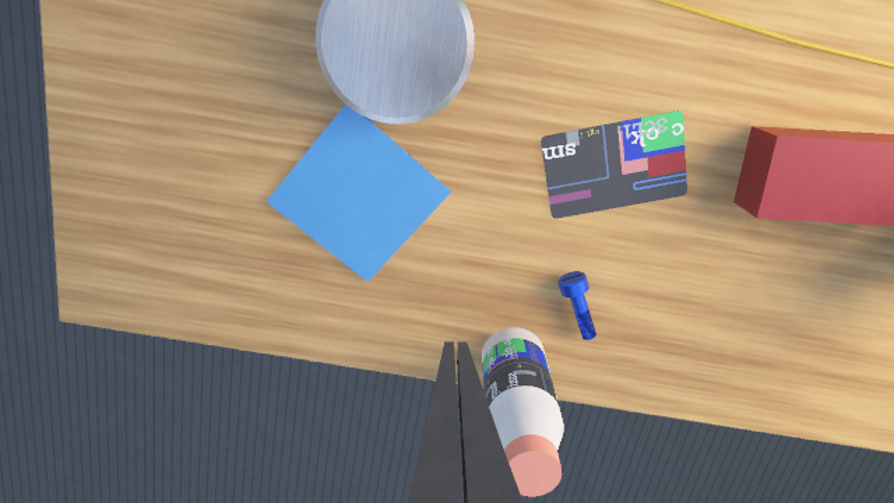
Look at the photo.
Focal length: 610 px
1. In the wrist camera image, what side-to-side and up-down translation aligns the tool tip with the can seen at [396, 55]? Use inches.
left by 1.0 in, up by 2.5 in
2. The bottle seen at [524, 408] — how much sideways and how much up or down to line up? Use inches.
right by 1.7 in, down by 4.8 in
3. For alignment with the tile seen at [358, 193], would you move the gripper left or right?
left
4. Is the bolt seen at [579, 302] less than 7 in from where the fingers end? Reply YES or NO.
NO
